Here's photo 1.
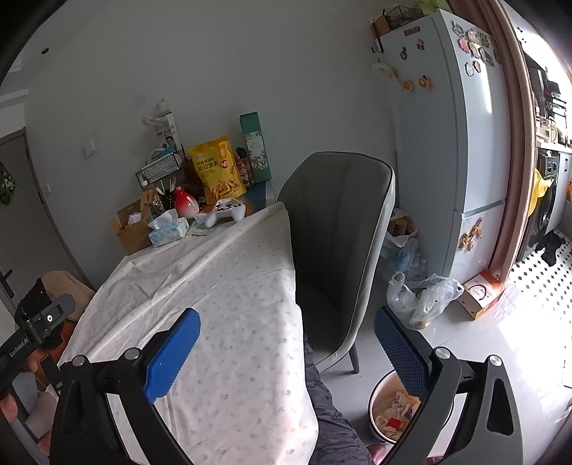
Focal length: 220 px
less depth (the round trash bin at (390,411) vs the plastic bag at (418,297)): round trash bin
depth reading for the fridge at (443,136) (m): 0.642
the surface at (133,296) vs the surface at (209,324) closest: surface at (209,324)
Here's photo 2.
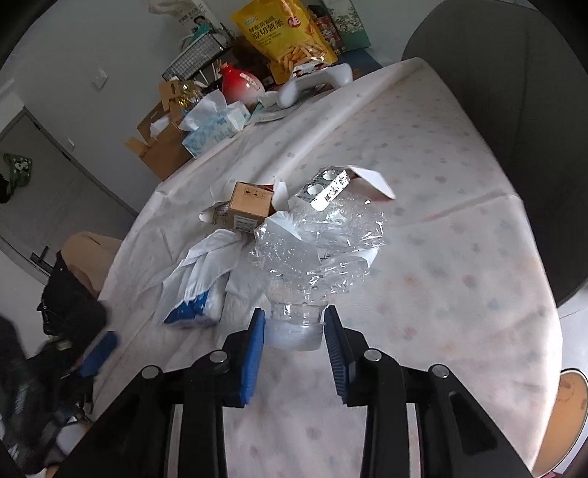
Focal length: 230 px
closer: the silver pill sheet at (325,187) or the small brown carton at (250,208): silver pill sheet
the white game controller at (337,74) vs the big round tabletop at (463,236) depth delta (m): 0.183
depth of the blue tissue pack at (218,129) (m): 0.407
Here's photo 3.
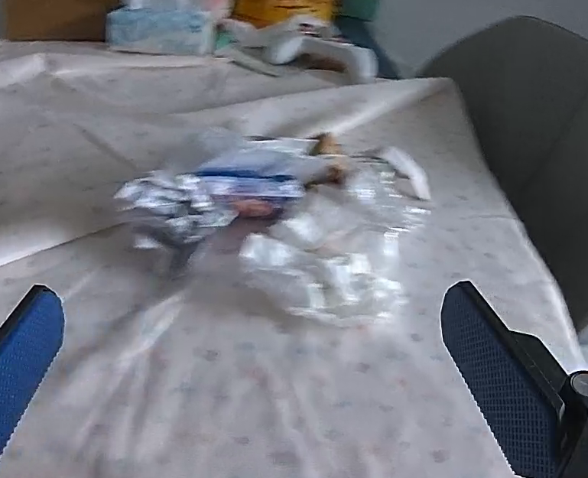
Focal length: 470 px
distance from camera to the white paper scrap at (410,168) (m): 0.414
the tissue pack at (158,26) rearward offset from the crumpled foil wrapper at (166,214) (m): 0.286
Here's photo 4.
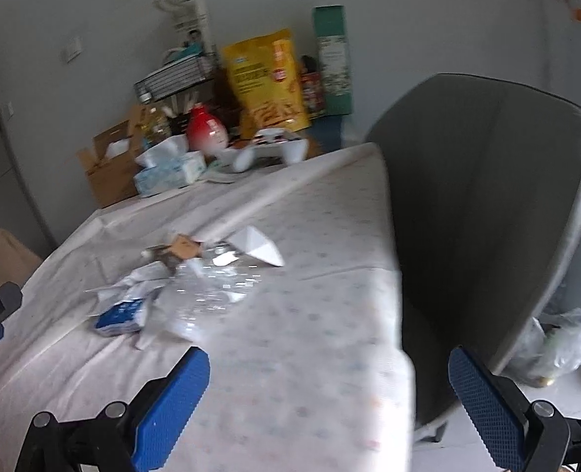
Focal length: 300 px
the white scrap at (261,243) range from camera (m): 0.321
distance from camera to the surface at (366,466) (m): 0.143
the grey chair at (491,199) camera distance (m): 0.352
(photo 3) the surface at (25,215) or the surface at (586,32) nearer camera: surface at (25,215)
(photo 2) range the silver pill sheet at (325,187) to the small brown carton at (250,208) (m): 0.061
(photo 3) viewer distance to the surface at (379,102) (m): 0.538
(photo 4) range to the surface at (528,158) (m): 0.276
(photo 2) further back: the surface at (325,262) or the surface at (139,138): surface at (139,138)
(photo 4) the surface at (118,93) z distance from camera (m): 0.983
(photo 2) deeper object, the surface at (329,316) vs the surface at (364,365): surface at (329,316)
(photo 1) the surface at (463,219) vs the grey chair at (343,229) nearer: grey chair at (343,229)
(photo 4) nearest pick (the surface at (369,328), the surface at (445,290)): surface at (369,328)
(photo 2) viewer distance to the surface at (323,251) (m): 0.123
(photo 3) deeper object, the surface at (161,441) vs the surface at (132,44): surface at (132,44)
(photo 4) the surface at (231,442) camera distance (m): 0.173
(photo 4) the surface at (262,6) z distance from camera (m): 0.767
